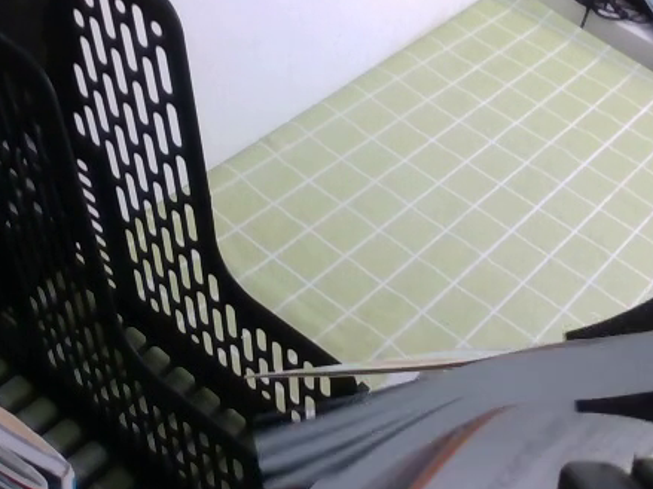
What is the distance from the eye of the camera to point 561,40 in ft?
3.604

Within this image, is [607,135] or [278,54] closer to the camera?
[278,54]

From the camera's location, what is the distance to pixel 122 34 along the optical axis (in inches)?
18.76

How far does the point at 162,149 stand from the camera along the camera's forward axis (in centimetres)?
51.6

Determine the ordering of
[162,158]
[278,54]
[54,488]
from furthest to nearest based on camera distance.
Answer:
[278,54] > [162,158] > [54,488]

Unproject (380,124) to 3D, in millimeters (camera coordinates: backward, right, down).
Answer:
(-886, 51, -116)

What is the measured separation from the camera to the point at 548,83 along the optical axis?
1.026 meters

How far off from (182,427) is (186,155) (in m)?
0.164

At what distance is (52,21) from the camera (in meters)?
0.491

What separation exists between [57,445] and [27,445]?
35.7cm

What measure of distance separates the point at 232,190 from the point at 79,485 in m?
0.302

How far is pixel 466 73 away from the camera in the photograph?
991 millimetres

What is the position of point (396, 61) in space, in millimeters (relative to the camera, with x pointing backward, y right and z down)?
(-970, 73, -192)

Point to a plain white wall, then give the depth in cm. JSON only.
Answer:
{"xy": [322, 21], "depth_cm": 79.4}

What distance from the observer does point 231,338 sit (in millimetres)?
575

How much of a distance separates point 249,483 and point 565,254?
1.384 feet

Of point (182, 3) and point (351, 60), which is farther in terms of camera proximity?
point (351, 60)

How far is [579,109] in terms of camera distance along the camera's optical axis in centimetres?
100.5
